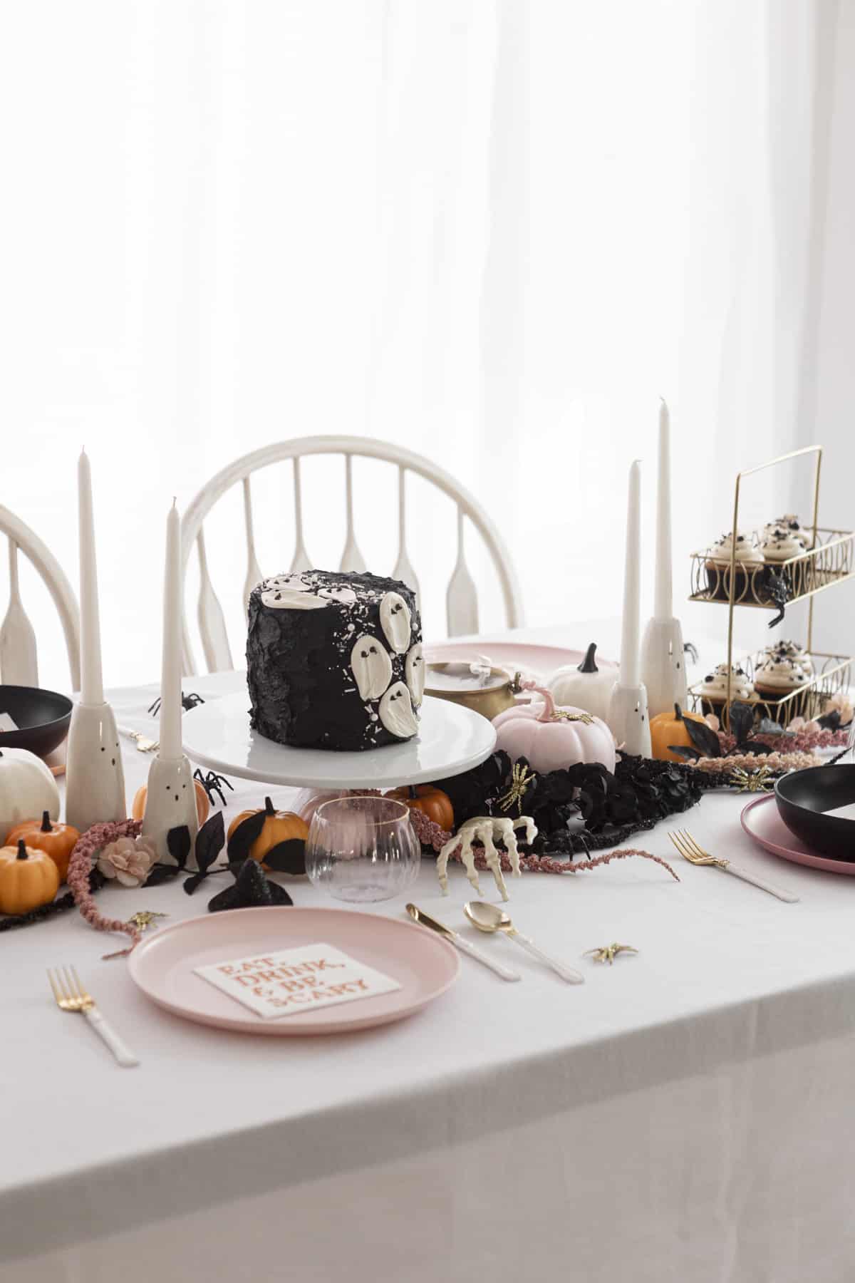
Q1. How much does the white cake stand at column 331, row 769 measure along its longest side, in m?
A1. 0.281 meters.

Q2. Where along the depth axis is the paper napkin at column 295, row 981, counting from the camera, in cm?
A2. Depth: 165.1 centimeters.

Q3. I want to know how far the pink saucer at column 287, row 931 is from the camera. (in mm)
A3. 1748 millimeters, roughly.

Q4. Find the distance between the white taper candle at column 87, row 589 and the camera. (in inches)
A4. Around 73.9 inches.

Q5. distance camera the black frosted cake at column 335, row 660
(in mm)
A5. 1919 millimeters or so.

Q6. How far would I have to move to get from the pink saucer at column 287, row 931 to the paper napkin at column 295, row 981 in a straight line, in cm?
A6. I get 10.1 centimeters.

